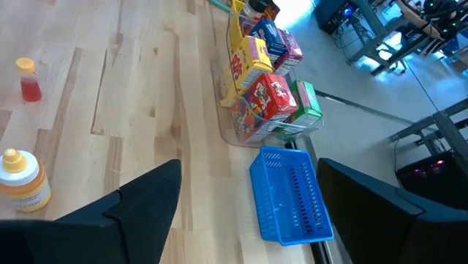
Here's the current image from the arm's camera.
In the image from the wrist camera, what shift lines the gripper up on the blue basket at pixel <295, 224>?
right 3.9 inches, down 9.7 inches
In this wrist-cam shot, is the small bottle at pixel <31, 92> on the left or the right side of the fingers?
left
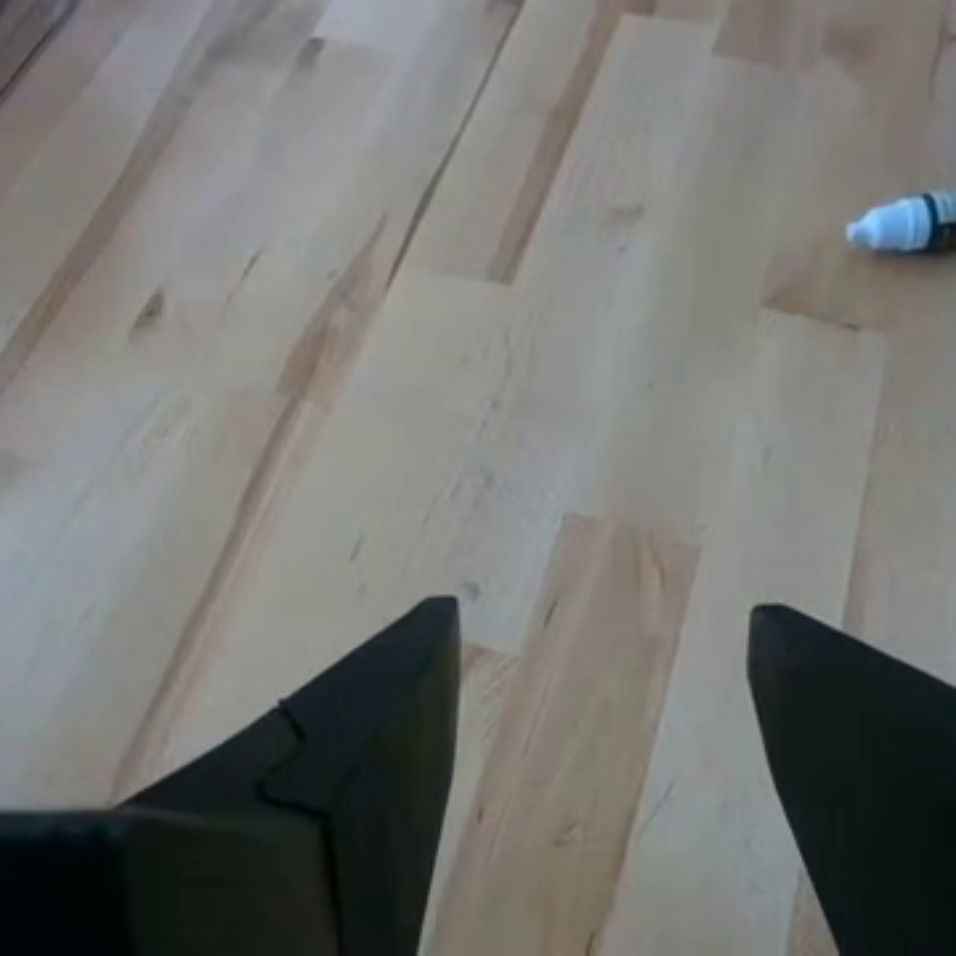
In the image from the wrist camera, what shift lines the gripper up on the bottle at pixel <941, 221>?
right 5.0 inches, up 1.6 inches
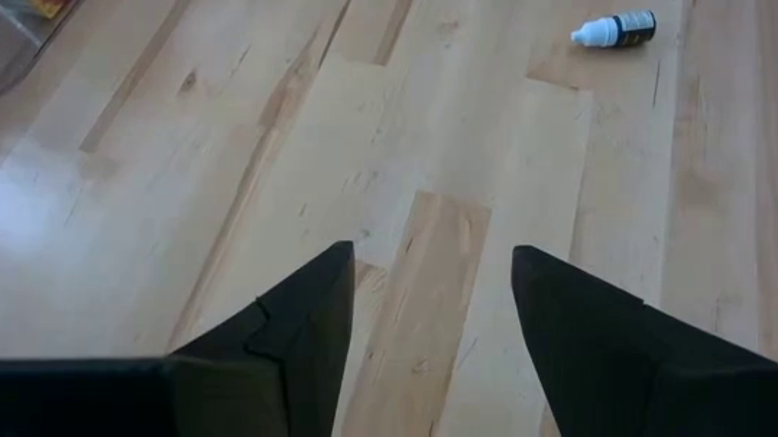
In the image from the wrist camera, what shift lines the gripper up on the bottle at pixel <621, 31>?
right 5.1 inches, up 1.8 inches
